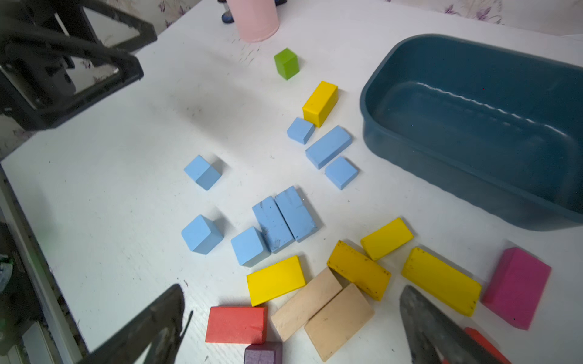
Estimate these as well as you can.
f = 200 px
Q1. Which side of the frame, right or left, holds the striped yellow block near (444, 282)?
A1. Right.

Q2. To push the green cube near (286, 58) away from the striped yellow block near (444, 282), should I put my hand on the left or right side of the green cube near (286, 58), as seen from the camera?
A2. Right.

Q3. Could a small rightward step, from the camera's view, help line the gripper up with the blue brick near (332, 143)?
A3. Yes.

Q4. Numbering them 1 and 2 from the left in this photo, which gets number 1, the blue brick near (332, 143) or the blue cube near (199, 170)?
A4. The blue cube.

